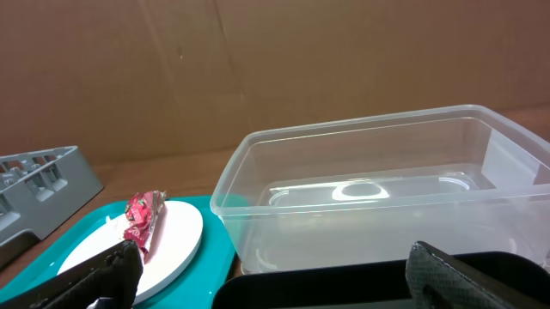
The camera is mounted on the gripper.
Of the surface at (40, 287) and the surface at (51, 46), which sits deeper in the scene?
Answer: surface at (51, 46)
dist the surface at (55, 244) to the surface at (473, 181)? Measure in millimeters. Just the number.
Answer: 610
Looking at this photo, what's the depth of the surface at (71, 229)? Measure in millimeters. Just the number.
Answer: 449
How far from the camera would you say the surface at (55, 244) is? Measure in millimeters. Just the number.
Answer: 421
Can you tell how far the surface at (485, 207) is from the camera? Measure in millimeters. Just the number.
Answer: 222
